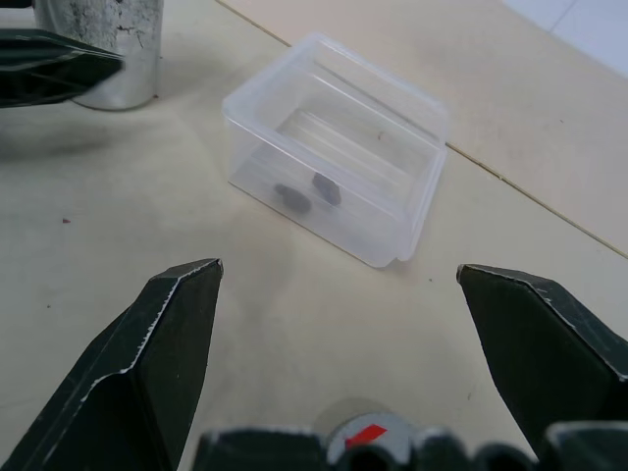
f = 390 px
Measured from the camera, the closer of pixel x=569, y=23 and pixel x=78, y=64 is pixel x=78, y=64.
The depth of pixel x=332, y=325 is 6.8 in.
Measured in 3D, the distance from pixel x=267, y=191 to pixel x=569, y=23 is 21.6 in.
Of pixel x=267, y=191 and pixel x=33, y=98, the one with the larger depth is pixel x=267, y=191.
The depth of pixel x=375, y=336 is 6.9 in.
